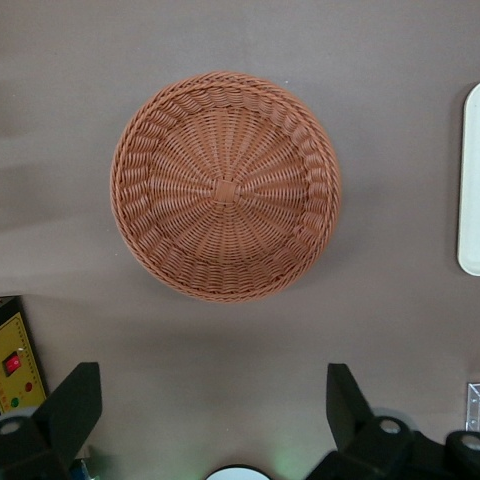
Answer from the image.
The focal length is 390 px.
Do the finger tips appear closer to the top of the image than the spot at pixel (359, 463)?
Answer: yes
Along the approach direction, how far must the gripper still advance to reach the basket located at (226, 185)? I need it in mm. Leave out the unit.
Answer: 388
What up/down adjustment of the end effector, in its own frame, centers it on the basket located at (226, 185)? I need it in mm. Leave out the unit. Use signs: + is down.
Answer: -71
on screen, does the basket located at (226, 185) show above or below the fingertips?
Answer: above
